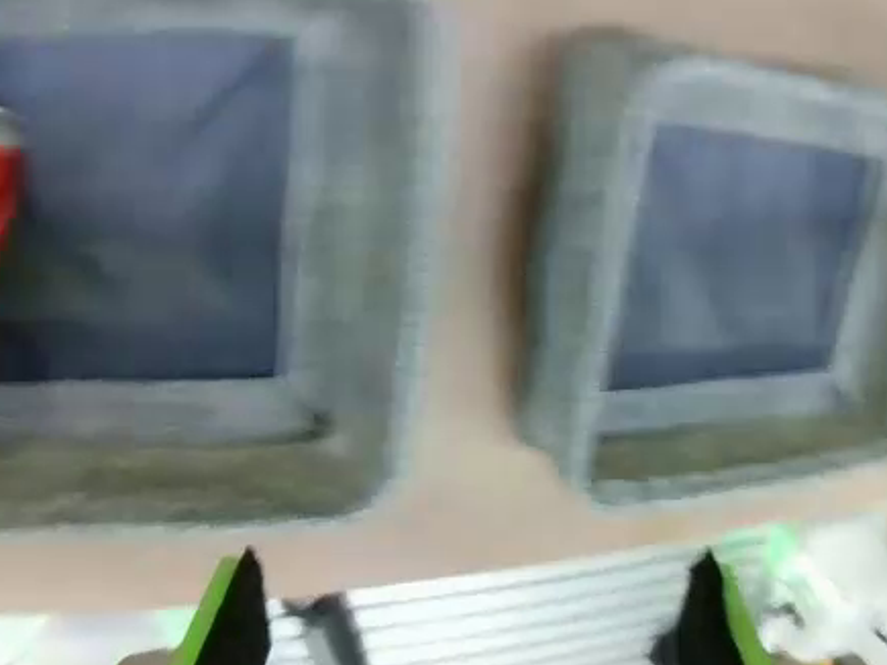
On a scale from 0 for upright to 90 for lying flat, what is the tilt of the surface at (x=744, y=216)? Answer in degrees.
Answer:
89°.
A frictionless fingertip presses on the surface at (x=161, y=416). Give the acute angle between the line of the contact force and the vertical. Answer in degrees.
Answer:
25°.
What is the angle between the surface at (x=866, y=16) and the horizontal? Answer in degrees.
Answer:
0°.
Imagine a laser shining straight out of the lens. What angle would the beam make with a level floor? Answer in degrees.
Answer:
61°.
